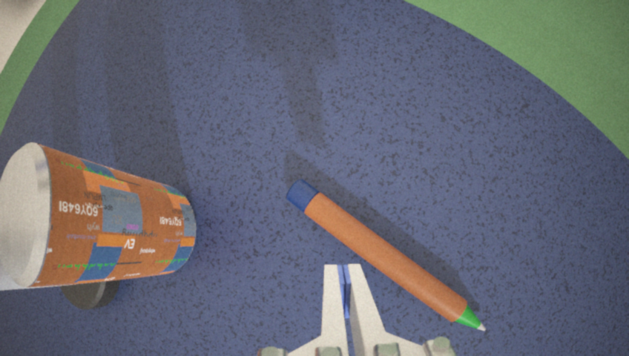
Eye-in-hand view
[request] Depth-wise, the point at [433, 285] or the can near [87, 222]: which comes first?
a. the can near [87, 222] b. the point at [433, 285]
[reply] a. the can near [87, 222]
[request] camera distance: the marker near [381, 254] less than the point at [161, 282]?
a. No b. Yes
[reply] b. Yes
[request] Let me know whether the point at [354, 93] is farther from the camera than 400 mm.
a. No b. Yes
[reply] a. No
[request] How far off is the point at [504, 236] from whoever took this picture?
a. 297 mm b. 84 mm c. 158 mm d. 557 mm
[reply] c. 158 mm
